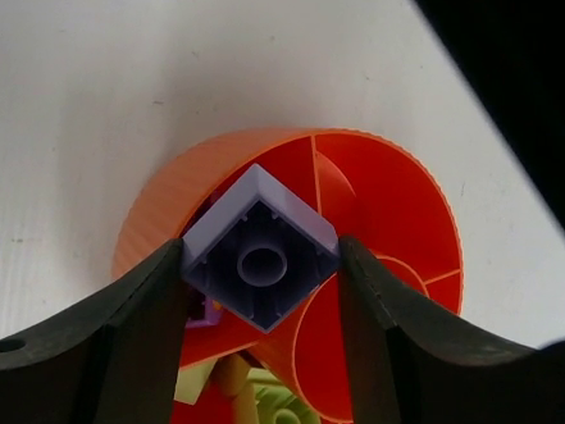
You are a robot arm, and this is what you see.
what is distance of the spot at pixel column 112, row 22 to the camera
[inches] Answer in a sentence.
The depth of the spot at pixel column 112, row 22 is 9 inches.
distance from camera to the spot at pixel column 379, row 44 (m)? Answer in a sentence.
The depth of the spot at pixel column 379, row 44 is 0.31 metres.
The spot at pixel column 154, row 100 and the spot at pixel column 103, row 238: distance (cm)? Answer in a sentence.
The real-world distance between the spot at pixel column 154, row 100 and the spot at pixel column 103, row 238 is approximately 7 centimetres.
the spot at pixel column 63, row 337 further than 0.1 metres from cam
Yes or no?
No
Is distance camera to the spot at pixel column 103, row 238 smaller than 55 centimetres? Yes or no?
Yes
